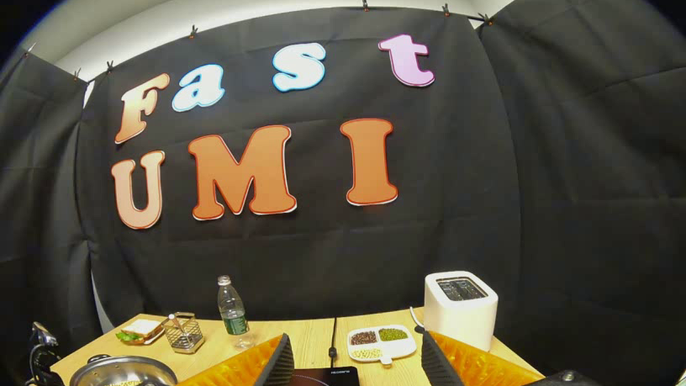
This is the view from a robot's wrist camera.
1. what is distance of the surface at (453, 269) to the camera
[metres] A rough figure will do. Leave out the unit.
0.81
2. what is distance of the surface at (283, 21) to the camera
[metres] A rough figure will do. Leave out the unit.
0.91
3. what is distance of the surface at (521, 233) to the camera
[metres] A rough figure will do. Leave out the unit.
0.81
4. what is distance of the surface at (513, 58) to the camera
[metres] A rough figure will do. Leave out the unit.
0.80
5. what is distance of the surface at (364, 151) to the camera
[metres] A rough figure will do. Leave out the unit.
0.84
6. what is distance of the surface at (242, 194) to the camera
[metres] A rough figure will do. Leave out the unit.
0.83
